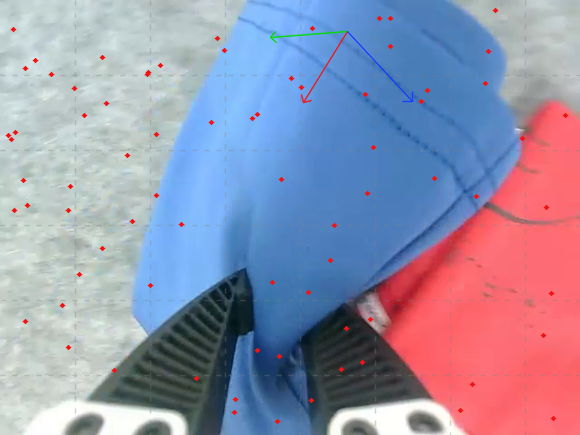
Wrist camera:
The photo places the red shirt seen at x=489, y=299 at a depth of 21.0 centimeters.
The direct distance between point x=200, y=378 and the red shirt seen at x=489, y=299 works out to 17.0 centimeters.
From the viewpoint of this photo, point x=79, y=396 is 22.8 centimeters away.
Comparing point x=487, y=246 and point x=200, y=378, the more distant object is point x=487, y=246.
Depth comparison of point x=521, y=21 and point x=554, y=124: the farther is point x=521, y=21.
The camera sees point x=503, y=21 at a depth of 23.2 centimeters.
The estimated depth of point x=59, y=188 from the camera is 22.0 centimeters.
